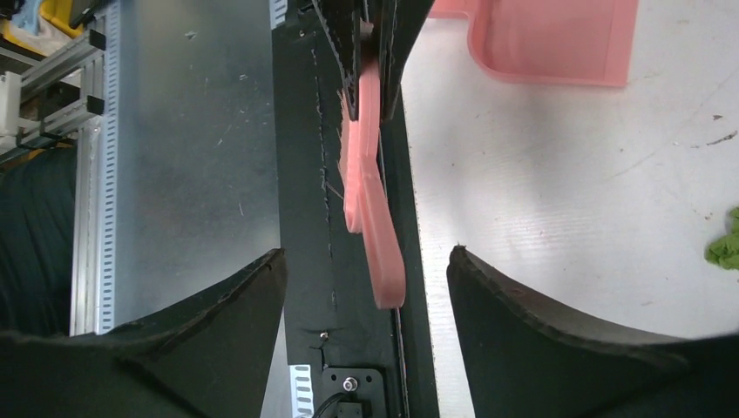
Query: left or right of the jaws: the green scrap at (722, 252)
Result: right
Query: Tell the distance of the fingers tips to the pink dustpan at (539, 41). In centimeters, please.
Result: 28.4
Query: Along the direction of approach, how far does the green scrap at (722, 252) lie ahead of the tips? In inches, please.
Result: 2.3
